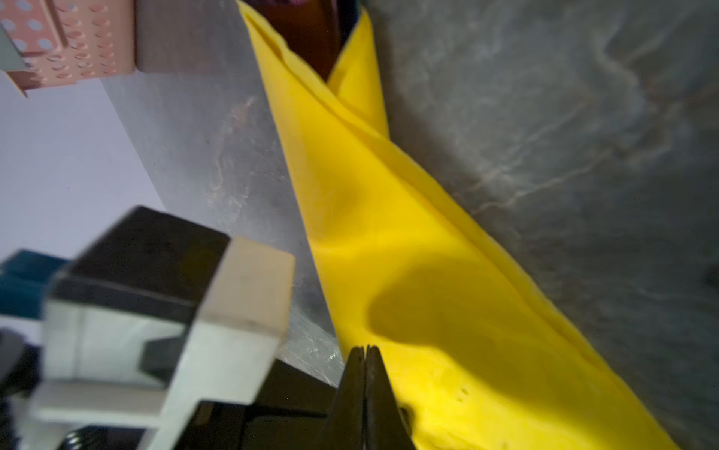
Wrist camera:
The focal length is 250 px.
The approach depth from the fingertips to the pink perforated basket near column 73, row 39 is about 16.1 cm.
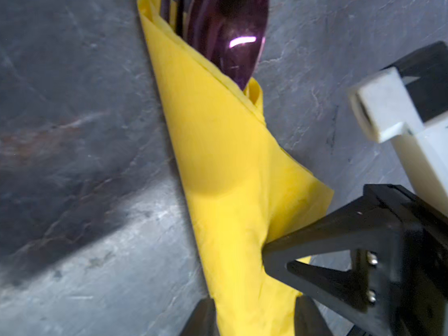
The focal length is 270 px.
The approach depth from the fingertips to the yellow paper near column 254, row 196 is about 5.8 cm.
